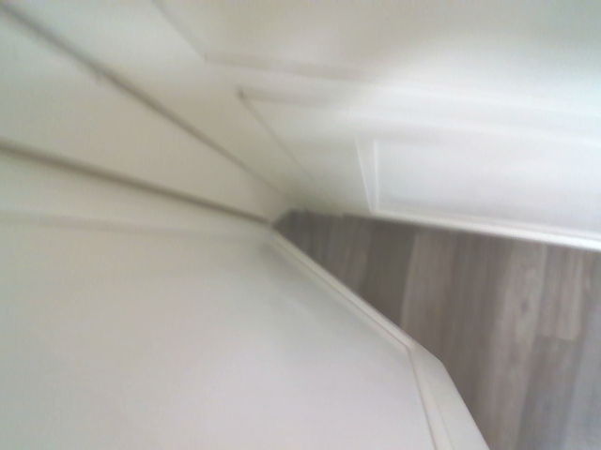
Camera-to-point at 415,333 range? Tell me briefly.
Roughly 93.3 centimetres.

distance camera the point at 514,321
Answer in a sentence.
It's about 91.6 centimetres away.

how far the point at 421,322 from the point at 406,277
Tell me briefly.
Approximately 7.7 centimetres.

Please tell me the depth of the point at 406,277 as seen from the camera. Tell me briefly.
Approximately 93.7 centimetres.

Need depth of the point at 421,322 from the camera. Tell me briefly.
93.3 centimetres, roughly.

How far is the point at 419,244 from me, looking through this camera? Tell me briefly.
Roughly 93.5 centimetres from the viewpoint.

Distance of the point at 514,321 relative to the point at 344,260? Tell me briefly.
Roughly 28.6 centimetres in a straight line.

